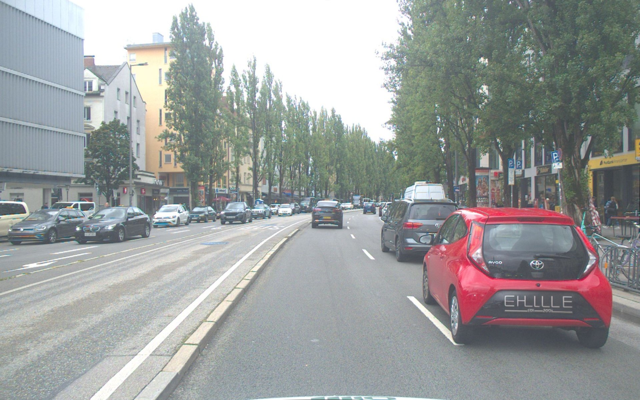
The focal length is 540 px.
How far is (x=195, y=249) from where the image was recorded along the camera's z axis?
1576 cm

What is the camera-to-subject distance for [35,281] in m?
9.77

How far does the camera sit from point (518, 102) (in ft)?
77.1

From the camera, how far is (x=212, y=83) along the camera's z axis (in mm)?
72628

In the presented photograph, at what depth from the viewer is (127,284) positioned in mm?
9184

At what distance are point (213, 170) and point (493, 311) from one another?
6934 cm

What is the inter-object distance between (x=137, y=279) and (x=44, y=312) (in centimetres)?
289

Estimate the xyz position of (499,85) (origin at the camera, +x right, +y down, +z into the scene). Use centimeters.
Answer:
(719, -439, 2217)

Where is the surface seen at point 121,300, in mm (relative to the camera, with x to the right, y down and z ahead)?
(-2921, 1417, 7704)

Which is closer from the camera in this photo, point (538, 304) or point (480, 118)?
point (538, 304)

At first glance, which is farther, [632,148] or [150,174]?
[150,174]

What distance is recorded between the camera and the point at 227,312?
22.6ft

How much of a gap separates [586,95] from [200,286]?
1670 cm

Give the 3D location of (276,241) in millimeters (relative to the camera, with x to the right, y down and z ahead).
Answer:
(-1729, 1517, 19191)

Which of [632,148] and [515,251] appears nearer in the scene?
[515,251]

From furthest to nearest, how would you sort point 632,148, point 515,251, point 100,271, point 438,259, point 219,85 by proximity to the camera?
1. point 219,85
2. point 632,148
3. point 100,271
4. point 438,259
5. point 515,251

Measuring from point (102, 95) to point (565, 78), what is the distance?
60404mm

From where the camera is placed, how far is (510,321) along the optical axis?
19.2ft

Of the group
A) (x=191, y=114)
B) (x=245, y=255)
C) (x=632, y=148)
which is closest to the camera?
(x=245, y=255)

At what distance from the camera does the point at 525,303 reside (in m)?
5.45

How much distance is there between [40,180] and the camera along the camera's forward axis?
49476 millimetres

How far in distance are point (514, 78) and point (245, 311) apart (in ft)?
53.2

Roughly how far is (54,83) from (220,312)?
168ft
